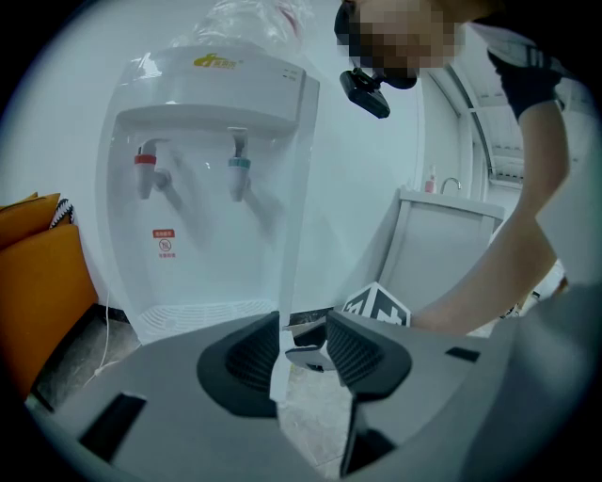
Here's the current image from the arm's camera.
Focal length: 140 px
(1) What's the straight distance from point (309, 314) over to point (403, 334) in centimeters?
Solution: distance from point (309, 314) to point (403, 334) is roughly 73.6 centimetres
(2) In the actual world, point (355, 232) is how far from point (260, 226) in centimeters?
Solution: The distance separating point (355, 232) and point (260, 226) is roughly 53.5 centimetres.
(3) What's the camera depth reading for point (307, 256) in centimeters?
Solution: The depth of point (307, 256) is 59.6 centimetres.
